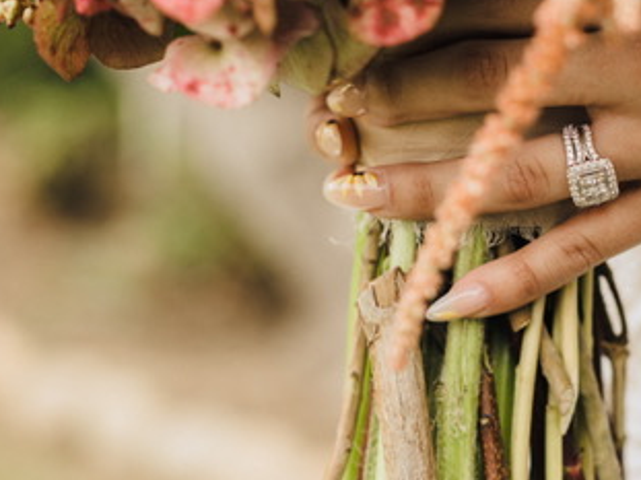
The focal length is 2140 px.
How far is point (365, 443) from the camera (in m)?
0.65
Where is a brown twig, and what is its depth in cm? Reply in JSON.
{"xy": [341, 439], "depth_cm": 64.8}
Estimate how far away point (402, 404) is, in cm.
61.2
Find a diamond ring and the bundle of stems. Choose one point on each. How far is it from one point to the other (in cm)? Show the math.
Diamond ring: at (588, 169), depth ≈ 59.9 cm
Bundle of stems: at (477, 452), depth ≈ 62.8 cm
Offset in the image plane ≈ 8.9 cm
Depth offset = 62.8 - 59.9 = 2.9 cm
Total distance = √(offset in the image plane² + depth offset²) = √(8.9² + 2.9²) = 9.4 cm
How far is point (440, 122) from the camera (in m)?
0.62
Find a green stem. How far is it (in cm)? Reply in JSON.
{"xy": [460, 425], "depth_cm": 62.2}
